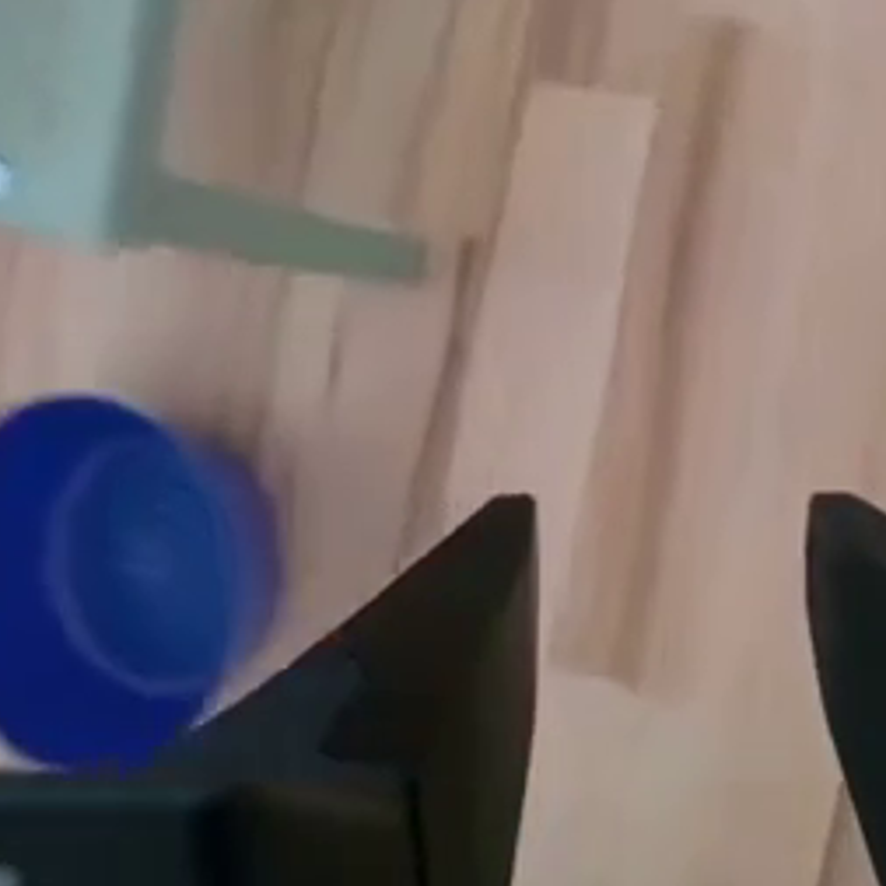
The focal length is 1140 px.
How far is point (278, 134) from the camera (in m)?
0.376
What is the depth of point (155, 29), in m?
0.220
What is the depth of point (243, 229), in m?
0.264
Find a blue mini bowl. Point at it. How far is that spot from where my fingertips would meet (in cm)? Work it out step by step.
Where the fingertips would meet: at (681, 558), depth ≈ 11.0 cm
Blue mini bowl: at (103, 544), depth ≈ 39.7 cm
Ahead = object depth − fingertip depth = 39.7 − 11.0 = 28.7 cm
Right of the fingertips ≈ -17.6 cm
Down from the fingertips ≈ 4.6 cm
Straight-line distance = √(ahead² + right² + down²) = √(28.7² + (-17.6)² + 4.6²) = 34.0 cm
